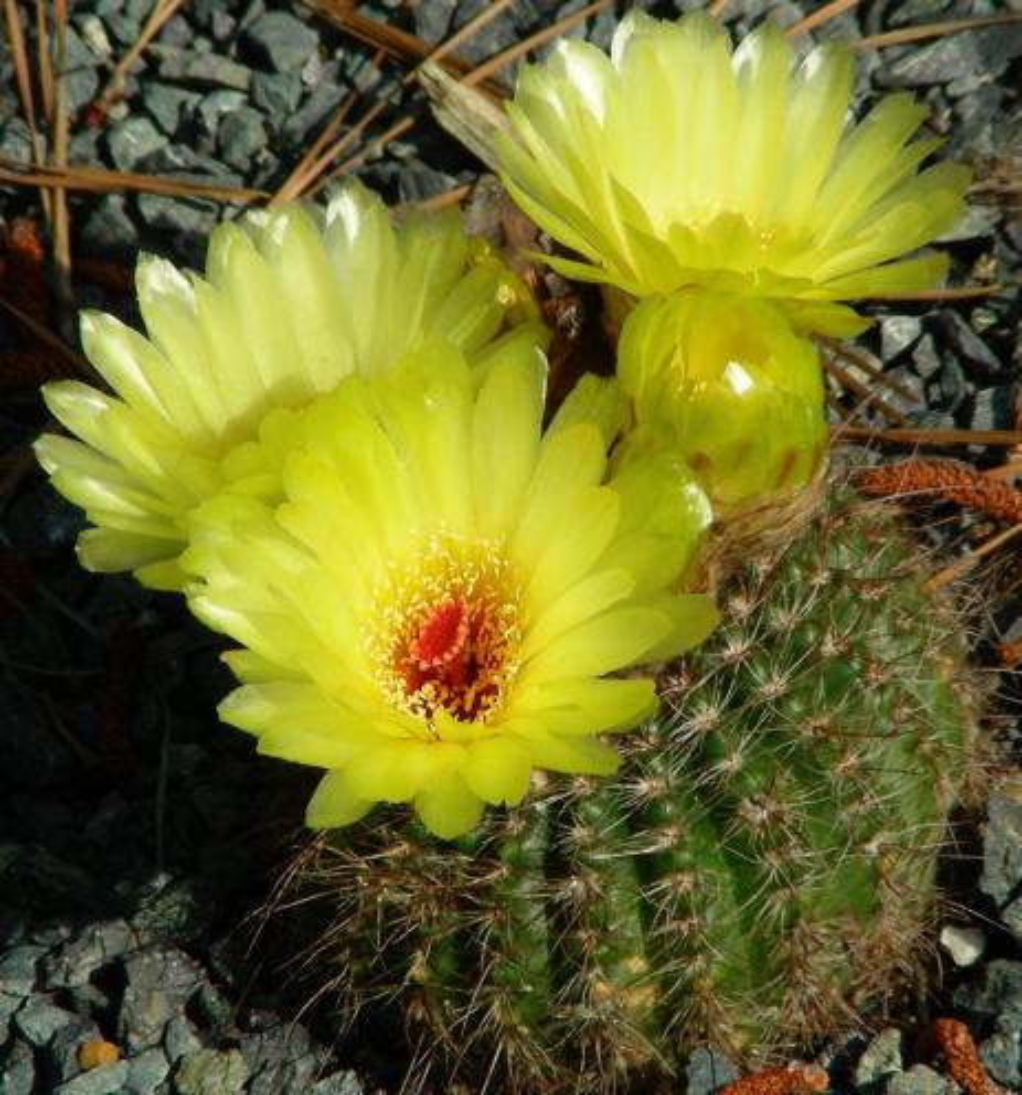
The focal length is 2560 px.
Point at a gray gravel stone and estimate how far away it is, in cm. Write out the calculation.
Pixel: (155, 994)
Opposite edges: (126, 1047), (177, 952)
Size in pixels = √((177 − 126)² + (1047 − 952)²) = 108 px
Actual size ≈ 1.4 cm
Distance = focal length × actual size ÷ size in pixels = 2560 × 1.4 ÷ 108 = 33.2 cm
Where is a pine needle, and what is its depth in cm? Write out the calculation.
Pixel: (943, 294)
Opposite edges: (868, 299), (1003, 288)
Size in pixels = √((1003 − 868)² + (299 − 288)²) = 135 px
Actual size ≈ 2.1 cm
Distance = focal length × actual size ÷ size in pixels = 2560 × 2.1 ÷ 135 = 39.8 cm
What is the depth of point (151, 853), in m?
0.366
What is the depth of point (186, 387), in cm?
29.5
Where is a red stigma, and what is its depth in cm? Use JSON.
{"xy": [442, 636], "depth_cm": 30.2}
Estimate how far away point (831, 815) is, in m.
0.297
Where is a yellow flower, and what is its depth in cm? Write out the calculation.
Pixel: (449, 590)
Opposite edges: (224, 705), (696, 488)
Size in pixels = √((696 − 224)² + (705 − 488)²) = 519 px
Actual size ≈ 5.6 cm
Distance = focal length × actual size ÷ size in pixels = 2560 × 5.6 ÷ 519 = 27.6 cm
